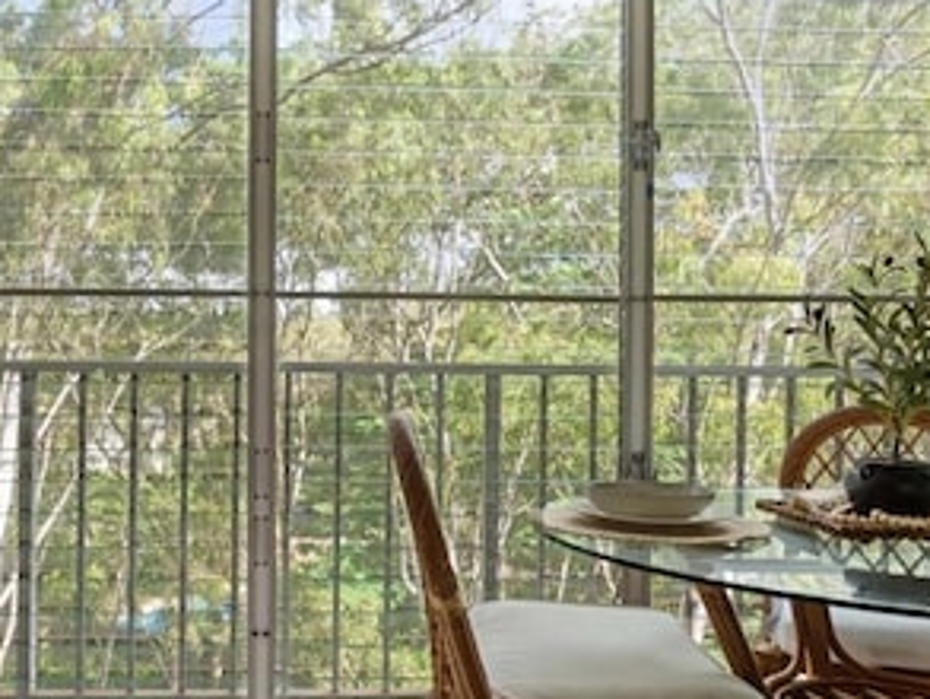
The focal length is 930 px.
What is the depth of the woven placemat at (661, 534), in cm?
160.3
